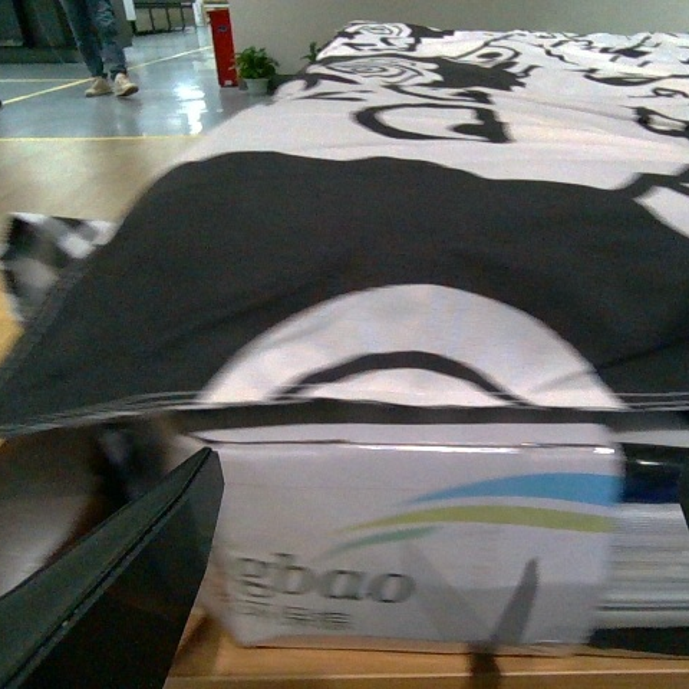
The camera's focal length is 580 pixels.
Which way is the box at <411, 546> from the fingertips, left or right, and how far?
Left by 3 mm
From the tips of the fingers, how far forward along the approach axis is the box at <411, 546>?
Roughly 62 mm
Give the up/down error between the gripper's forward axis and the box at <411, 546>, measured in the wrist camera view.
Down by 90 mm
